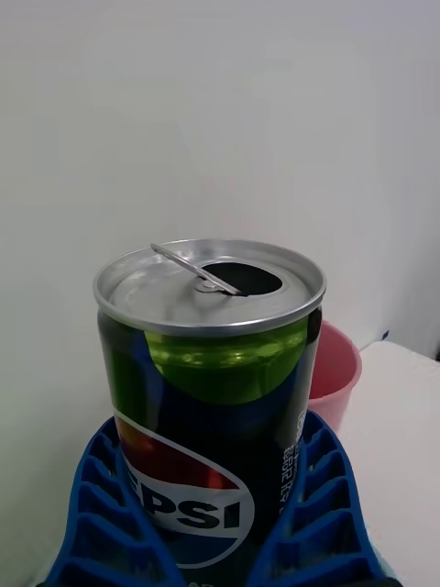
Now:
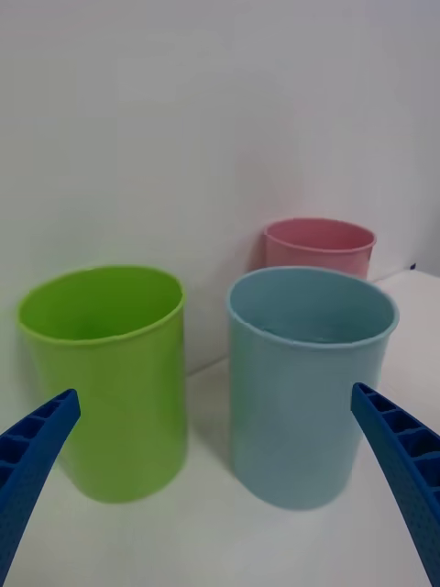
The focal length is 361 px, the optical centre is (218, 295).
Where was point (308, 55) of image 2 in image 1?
[260, 60]
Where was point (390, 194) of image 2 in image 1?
[368, 257]
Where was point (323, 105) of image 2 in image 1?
[283, 141]
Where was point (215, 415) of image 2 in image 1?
out of view
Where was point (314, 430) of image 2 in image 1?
out of view
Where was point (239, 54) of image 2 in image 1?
[129, 40]
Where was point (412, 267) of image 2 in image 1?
[385, 336]
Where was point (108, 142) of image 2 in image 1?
out of view
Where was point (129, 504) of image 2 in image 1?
out of view
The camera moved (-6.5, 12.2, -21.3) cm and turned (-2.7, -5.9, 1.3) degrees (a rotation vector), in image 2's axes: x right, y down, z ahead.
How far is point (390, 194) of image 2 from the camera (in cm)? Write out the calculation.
Same point in image 1: (368, 257)
Lens distortion: small
Without the rotation = (368, 257) rotated by (2.7, 5.9, -1.3) degrees = (414, 233)
Disparity in y = 233 - 194 = 39 px
Pixels from centre = 233 - 295 = -62 px
Depth = (focal length · move down - pixels from centre · move ahead) / disparity = (361 · 12.2 - (-62) · (-21.3)) / 39 = (4404.2 - 1320.6) / 39 = 3083.6 / 39 = 79.1 cm
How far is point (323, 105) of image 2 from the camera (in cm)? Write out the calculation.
Same point in image 1: (283, 141)
Lens distortion: small
Without the rotation = (283, 141) rotated by (2.7, 5.9, -1.3) degrees = (320, 114)
Disparity in y = 114 - 105 = 9 px, too small to triangulate
Estimated depth ≈ 56.6 cm
